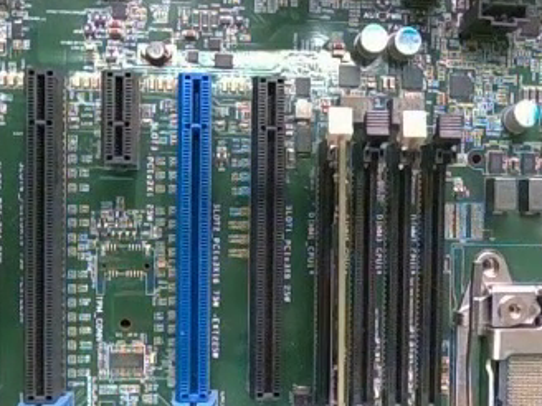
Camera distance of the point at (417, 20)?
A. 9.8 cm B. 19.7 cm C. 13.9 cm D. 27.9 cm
B
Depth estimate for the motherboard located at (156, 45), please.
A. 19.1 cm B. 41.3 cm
A
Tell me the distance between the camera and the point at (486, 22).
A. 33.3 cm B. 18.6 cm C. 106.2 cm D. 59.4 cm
B
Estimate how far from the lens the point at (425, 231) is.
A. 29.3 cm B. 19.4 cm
B
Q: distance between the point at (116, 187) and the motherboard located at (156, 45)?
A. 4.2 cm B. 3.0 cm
A
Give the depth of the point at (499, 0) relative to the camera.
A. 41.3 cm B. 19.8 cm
B
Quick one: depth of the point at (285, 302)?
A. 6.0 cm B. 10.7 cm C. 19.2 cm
C
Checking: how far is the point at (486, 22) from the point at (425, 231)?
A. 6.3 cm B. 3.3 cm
A
